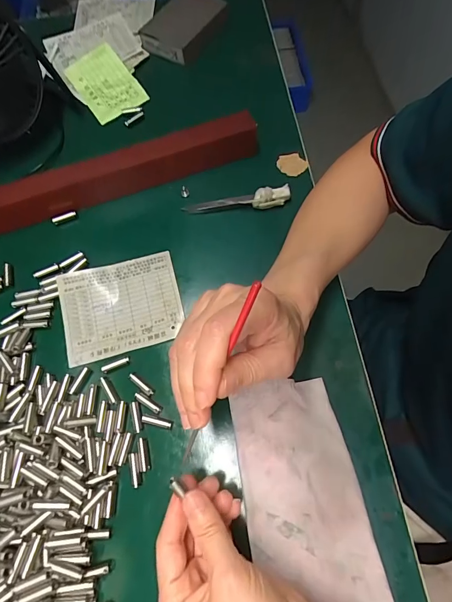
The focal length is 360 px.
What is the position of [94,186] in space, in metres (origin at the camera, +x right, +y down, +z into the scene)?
(-0.133, -0.116, 0.365)

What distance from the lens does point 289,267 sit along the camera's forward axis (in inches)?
11.04

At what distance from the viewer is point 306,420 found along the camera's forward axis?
289 mm

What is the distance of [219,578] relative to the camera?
0.652ft

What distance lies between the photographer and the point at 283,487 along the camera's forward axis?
0.892ft

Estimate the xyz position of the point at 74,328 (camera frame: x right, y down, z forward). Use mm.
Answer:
(-139, 25, 332)

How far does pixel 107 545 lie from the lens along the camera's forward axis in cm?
26.7

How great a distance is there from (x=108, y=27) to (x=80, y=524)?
565mm

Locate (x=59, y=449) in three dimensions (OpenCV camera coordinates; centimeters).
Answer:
(-13.0, 11.6, 28.2)

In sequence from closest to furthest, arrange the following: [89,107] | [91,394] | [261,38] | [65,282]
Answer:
[91,394] < [65,282] < [89,107] < [261,38]

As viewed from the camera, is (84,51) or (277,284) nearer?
(277,284)

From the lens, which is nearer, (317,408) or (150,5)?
(317,408)

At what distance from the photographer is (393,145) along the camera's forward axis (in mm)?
290

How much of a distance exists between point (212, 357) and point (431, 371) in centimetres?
19.9

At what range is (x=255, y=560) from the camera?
254 mm

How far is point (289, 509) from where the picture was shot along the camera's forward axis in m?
0.267

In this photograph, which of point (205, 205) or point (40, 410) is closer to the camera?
point (40, 410)

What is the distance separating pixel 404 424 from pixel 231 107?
501mm

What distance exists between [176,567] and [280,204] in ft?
1.004

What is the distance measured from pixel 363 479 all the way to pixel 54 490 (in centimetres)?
23.1

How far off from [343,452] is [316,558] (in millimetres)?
74

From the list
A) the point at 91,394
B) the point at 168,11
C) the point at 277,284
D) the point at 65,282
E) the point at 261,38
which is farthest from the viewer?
the point at 261,38

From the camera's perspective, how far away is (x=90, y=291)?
1.124 feet
